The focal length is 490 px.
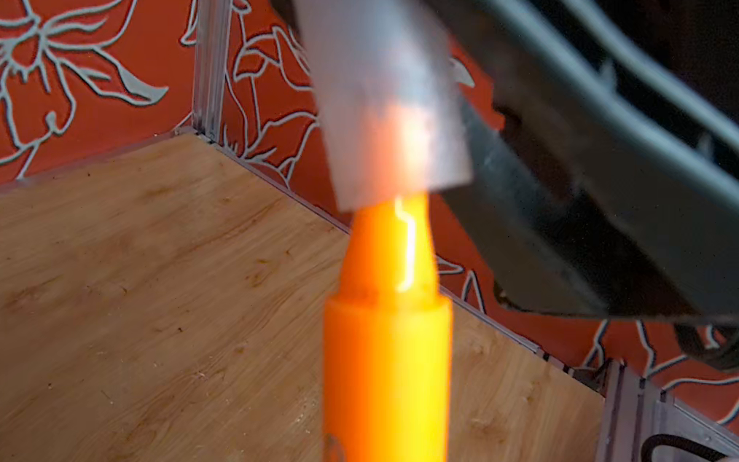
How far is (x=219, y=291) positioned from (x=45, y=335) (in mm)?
171

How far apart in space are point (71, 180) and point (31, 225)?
0.320 ft

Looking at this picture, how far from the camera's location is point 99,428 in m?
0.390

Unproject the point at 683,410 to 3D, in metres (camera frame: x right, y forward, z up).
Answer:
(0.417, 0.633, -0.225)

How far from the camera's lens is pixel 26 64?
0.581 meters

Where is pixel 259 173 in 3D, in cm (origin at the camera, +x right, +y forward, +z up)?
(-19.2, 86.9, 9.0)

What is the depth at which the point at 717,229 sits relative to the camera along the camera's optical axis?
6.2 cm

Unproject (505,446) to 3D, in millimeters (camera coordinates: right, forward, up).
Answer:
(143, 497, -214)

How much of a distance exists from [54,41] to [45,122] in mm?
92

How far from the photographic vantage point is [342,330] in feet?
0.178

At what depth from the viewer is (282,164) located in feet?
2.733

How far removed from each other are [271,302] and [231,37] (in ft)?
1.429

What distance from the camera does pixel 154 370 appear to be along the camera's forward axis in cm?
44.8

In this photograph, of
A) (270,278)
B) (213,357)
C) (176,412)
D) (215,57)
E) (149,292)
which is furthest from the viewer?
(215,57)

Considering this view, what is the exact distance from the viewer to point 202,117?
2.794ft

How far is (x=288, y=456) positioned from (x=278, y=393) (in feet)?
0.213

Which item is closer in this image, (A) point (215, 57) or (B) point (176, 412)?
(B) point (176, 412)

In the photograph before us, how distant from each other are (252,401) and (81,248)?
0.261 meters

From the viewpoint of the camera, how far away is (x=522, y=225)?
8.2 cm

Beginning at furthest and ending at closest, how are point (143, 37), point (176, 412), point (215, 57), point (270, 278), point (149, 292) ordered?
point (215, 57), point (143, 37), point (270, 278), point (149, 292), point (176, 412)

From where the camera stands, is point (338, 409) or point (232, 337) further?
point (232, 337)

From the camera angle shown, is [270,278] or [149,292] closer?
[149,292]

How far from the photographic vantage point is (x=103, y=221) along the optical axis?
0.584m
